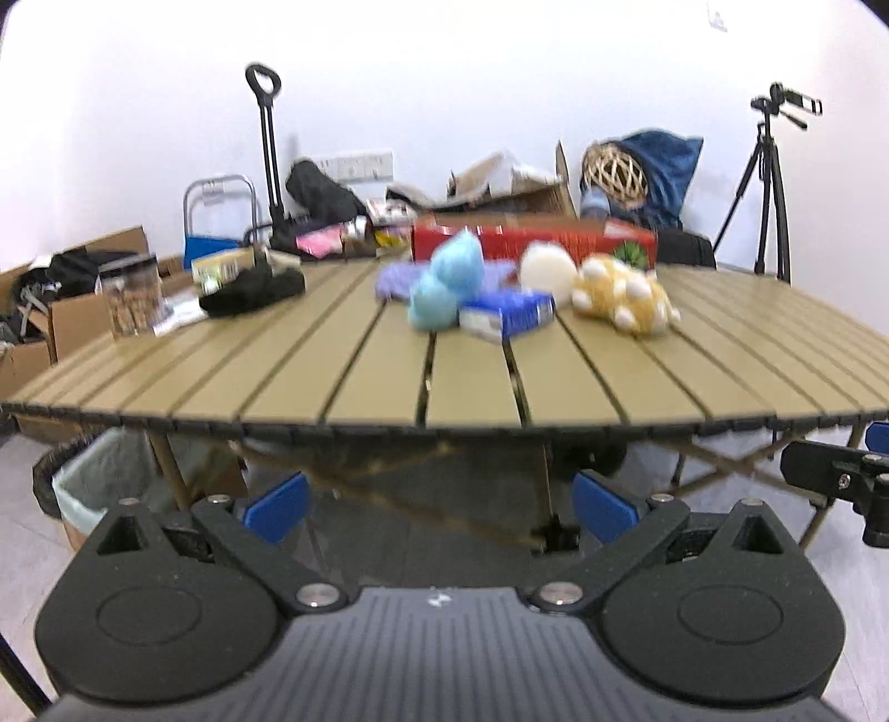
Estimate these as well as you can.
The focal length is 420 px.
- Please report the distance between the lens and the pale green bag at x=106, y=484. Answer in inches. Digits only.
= 18.2
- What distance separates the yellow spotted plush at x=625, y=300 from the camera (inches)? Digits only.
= 13.5
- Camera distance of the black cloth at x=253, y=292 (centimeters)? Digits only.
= 44.7
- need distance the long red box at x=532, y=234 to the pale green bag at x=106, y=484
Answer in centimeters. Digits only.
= 72.0
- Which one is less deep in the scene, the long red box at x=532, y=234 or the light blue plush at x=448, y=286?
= light blue plush
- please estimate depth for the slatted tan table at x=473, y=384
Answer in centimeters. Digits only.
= 27.7
